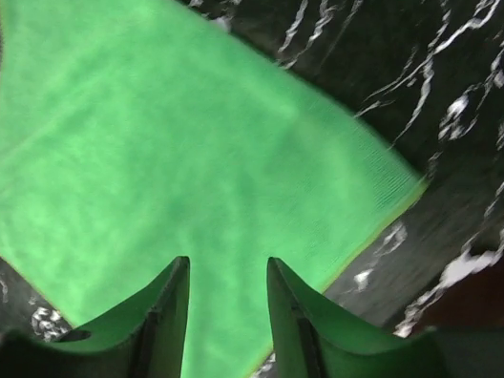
To be level with the green towel at (x=148, y=141), the gripper must still advance 4.8 inches.
The off-center distance of the green towel at (x=148, y=141) from the gripper centerline is 2.2 inches to the left.
